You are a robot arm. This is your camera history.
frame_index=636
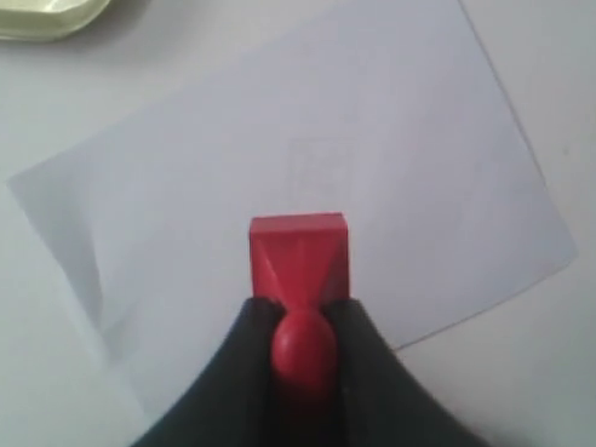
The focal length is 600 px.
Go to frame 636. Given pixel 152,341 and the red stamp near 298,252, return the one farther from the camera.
pixel 152,341

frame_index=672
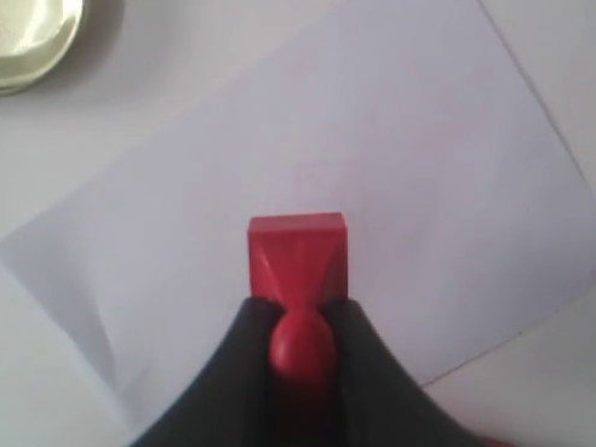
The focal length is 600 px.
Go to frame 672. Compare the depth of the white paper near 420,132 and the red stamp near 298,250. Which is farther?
the white paper

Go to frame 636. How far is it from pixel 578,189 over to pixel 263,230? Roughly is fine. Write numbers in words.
five inches

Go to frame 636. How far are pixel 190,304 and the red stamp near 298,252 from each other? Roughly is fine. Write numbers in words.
four inches

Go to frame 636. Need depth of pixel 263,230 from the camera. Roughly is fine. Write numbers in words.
five inches

